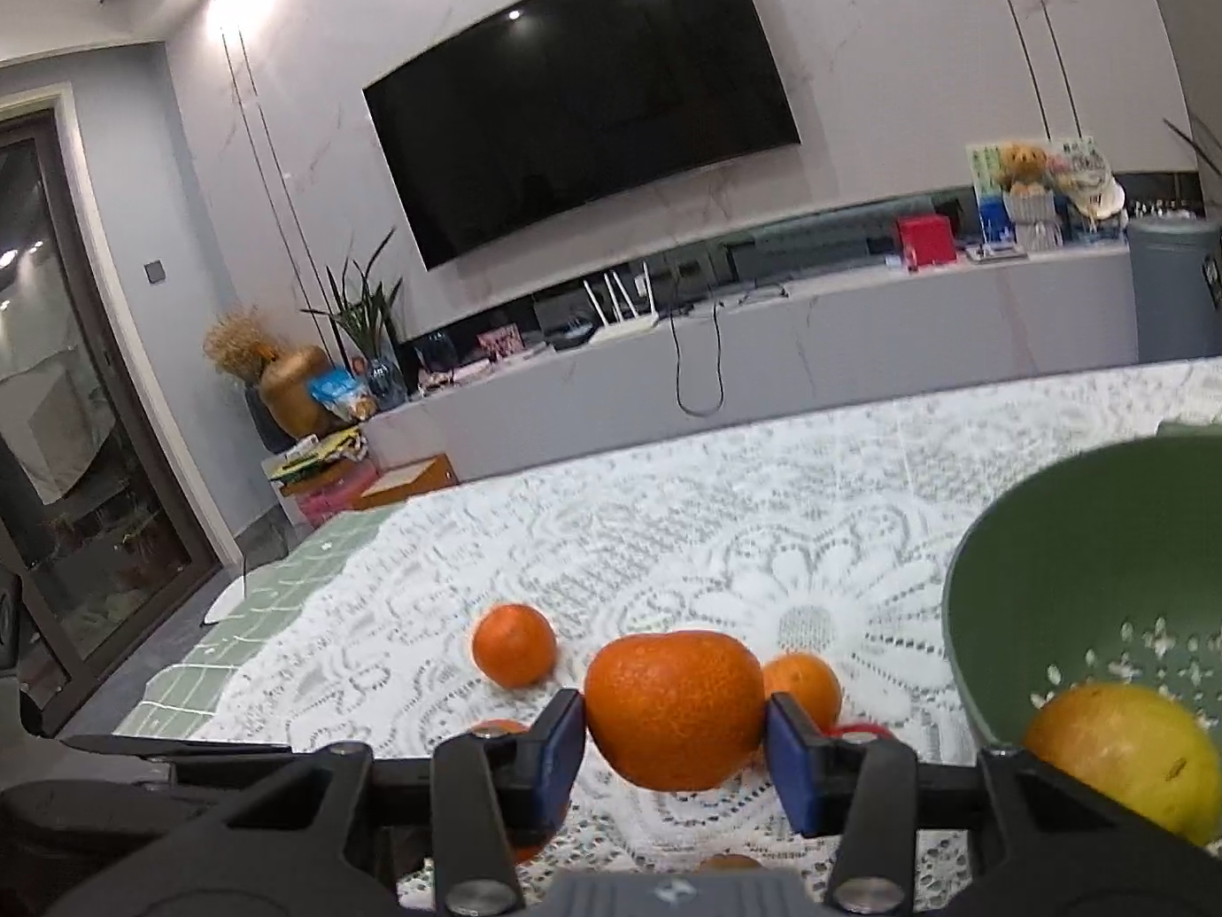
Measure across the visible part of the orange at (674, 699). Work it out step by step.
True size ≈ 3.4 cm
Edge pixels: (674, 633), (674, 790)
Size in pixels = 790 - 633 = 157 px
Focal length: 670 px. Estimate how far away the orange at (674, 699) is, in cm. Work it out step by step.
Distance from the camera = focal length * true size / size in pixels = 670 * 3.4 / 157 = 14.5 cm
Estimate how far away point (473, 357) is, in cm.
215.0
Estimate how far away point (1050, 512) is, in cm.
20.7
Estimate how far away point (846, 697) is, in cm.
26.3
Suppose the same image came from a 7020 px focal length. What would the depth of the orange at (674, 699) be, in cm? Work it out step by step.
Distance from the camera = focal length * true size / size in pixels = 7020 * 3.4 / 157 = 152.0 cm
